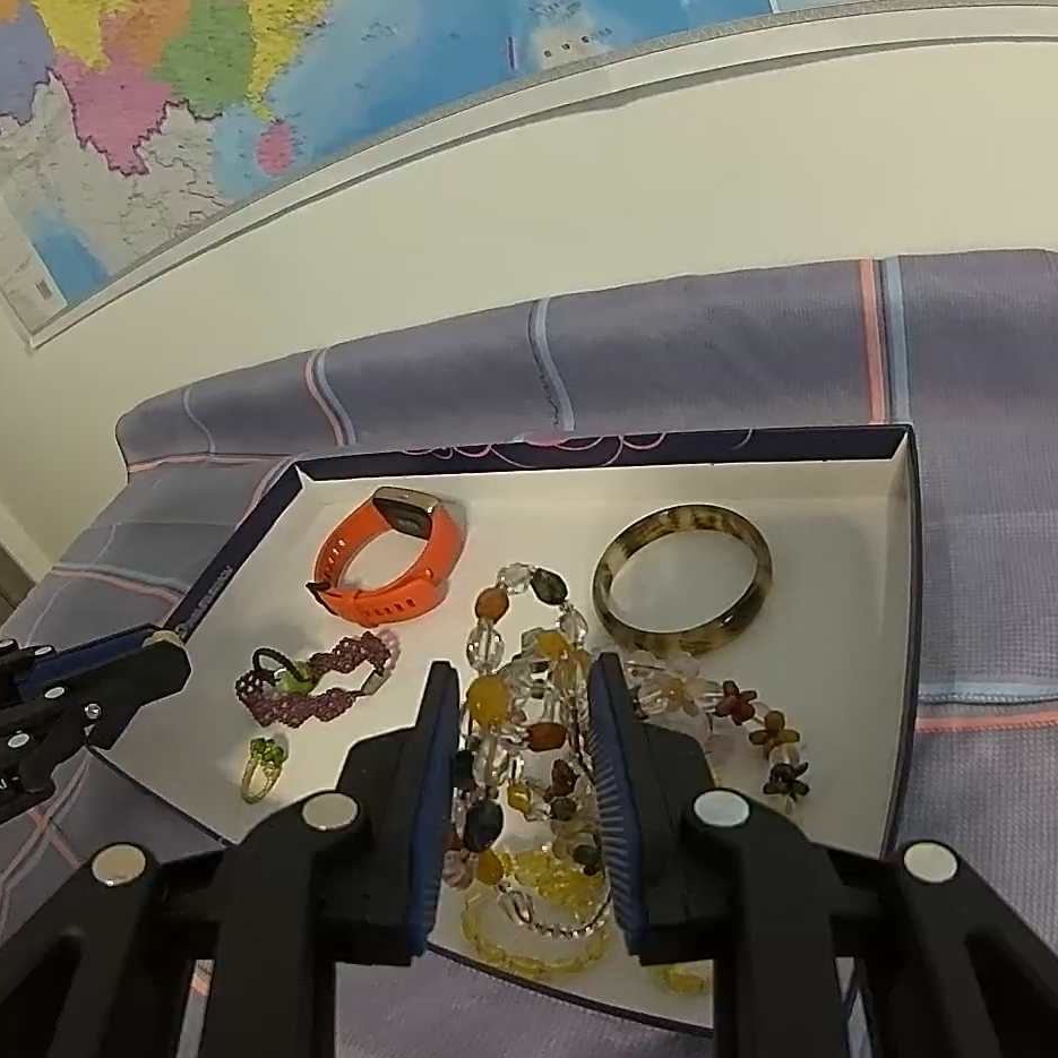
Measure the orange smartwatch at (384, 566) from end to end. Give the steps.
Physical size: about 6.1 cm
Opposite edges: (361, 623), (415, 491)
Apparent size = sqrt((415 - 361)^2 + (623 - 491)^2) = 143 px
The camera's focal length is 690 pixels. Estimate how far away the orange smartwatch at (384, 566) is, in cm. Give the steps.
Depth = focal length * physical size / apparent size = 690 * 6.1 / 143 = 29.4 cm
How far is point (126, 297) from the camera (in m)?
0.496
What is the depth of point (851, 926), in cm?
6.0
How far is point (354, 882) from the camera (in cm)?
6.8
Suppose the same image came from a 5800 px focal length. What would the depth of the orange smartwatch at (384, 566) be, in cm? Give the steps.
Depth = focal length * physical size / apparent size = 5800 * 6.1 / 143 = 247.4 cm
